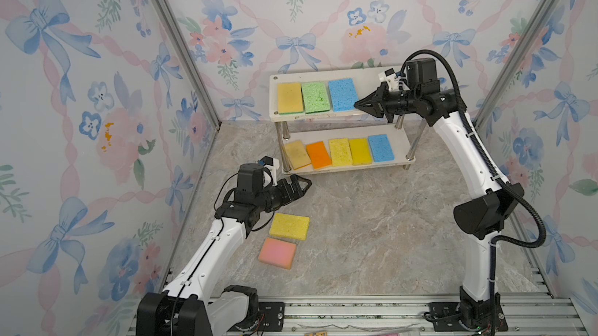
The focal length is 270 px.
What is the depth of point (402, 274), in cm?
83.3
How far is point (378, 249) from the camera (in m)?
0.879
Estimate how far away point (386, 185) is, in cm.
102.9
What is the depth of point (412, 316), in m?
0.775
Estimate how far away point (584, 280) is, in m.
0.742
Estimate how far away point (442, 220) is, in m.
0.939
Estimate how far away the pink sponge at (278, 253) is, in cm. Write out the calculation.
Real size ~ 11.2 cm
Edges: (261, 249), (294, 257)
Size in pixels = sqrt((294 - 261)**2 + (257 - 249)**2) = 34 px
Depth = focal length * real size / size in pixels = 270 * 11.2 / 34 = 88.9 cm
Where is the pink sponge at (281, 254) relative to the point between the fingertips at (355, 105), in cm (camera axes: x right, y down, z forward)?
-22.4, 45.3, 7.9
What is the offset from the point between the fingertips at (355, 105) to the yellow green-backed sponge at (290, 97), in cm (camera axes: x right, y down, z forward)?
-18.5, -2.5, 1.7
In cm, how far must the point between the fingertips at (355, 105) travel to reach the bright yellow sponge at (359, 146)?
29.6
